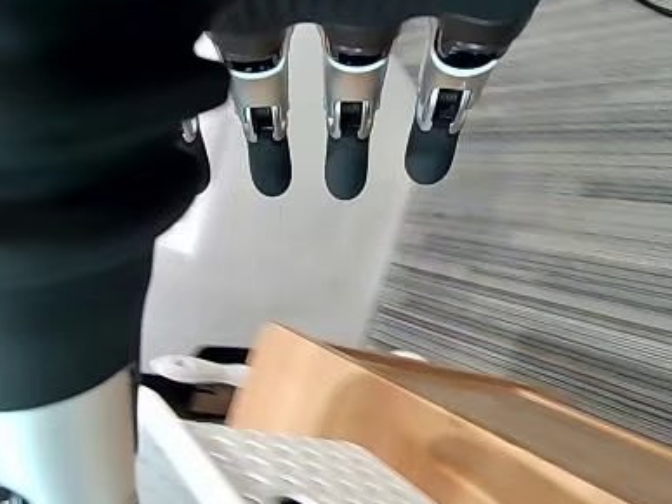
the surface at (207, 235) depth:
64.6 cm
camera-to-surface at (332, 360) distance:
34.4 cm
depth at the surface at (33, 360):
5.8 cm
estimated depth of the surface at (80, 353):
6.1 cm
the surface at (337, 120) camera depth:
17.2 cm
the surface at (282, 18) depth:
9.1 cm
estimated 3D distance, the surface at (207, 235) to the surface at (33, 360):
60.1 cm
